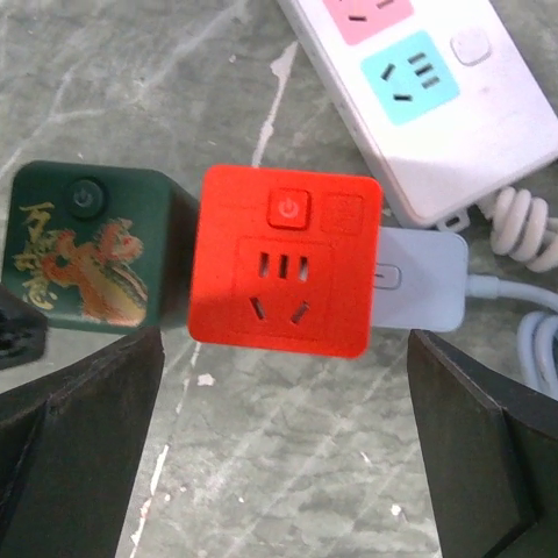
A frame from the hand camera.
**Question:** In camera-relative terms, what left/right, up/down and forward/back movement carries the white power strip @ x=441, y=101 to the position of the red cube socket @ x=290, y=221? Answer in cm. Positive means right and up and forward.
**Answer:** (-6.5, -5.9, -5.9)

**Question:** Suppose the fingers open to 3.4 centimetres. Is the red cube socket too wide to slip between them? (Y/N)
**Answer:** Y

